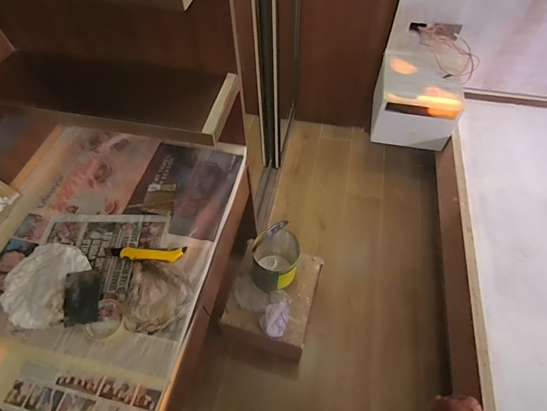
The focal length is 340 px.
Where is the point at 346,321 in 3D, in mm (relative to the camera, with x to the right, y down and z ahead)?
(312, 492, 1441)

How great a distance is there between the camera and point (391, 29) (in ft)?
5.175

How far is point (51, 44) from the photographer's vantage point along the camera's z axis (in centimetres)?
86.1

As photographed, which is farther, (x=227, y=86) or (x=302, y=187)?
(x=302, y=187)

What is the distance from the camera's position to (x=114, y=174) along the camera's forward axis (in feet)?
3.111

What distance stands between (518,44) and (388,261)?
1.114 meters

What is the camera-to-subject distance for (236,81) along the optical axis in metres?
0.812

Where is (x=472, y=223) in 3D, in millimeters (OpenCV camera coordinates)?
(777, 70, 1325)

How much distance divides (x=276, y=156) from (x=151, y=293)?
113.2cm

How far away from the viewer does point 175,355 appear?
0.703 meters

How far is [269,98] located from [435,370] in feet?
4.201

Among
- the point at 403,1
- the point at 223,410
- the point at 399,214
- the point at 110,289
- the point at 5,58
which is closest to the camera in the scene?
the point at 110,289

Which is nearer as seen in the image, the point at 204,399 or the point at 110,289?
the point at 110,289

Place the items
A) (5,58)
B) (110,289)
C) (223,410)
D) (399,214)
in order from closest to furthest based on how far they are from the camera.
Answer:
(110,289), (5,58), (223,410), (399,214)

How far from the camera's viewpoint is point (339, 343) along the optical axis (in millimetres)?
1406

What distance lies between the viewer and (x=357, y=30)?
158.2 cm

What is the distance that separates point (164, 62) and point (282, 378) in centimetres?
124.6

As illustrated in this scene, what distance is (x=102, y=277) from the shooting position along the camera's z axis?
773mm

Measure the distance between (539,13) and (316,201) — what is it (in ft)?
3.951

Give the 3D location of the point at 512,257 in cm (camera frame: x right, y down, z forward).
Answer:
(91.1, 19.8, 129.4)

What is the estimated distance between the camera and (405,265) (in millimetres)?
1618

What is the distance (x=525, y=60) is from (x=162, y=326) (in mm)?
1831
